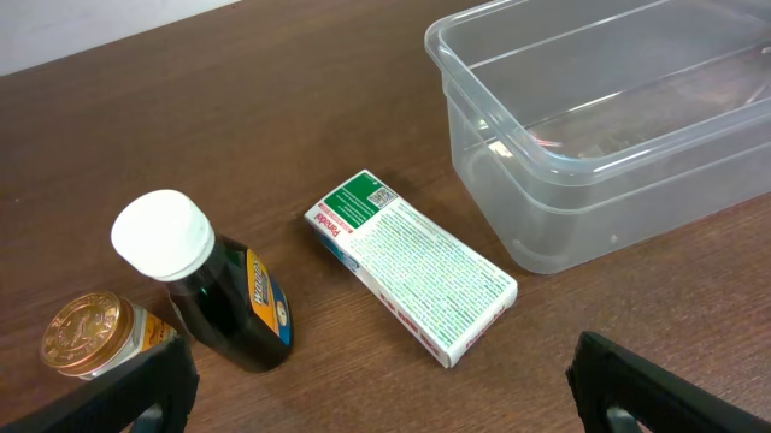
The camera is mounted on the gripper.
<question>How far left or right of the fingertips is the container @ (x=103, y=330)? Roughly is fine.</question>
<answer>left by 13 cm</answer>
<question>Along the gripper's pointing direction, how far is the fingertip plane from the box @ (x=442, y=289)? Roughly is fine.</question>
<answer>around 9 cm</answer>
<question>left/right + up/down from the tool axis to the white cap
Roughly is fine.</question>
<answer>left by 8 cm / up by 1 cm</answer>
<question>Estimate the left/right move needed to align the gripper with the box @ (x=442, y=289). Roughly is fine.</question>
<answer>right by 3 cm</answer>
<question>lateral offset of the bottle @ (x=229, y=300) from the end effector's fingertips. Roughly is fine.</question>
<answer>left by 7 cm</answer>
<question>How much reach is still needed along the approach axis to get level with the container @ (x=103, y=330)? Roughly is fine.</question>
<answer>around 7 cm</answer>
<question>How far forward of the tool tip is the white cap, along the tool axis? Roughly is fine.</question>
<answer>around 5 cm</answer>
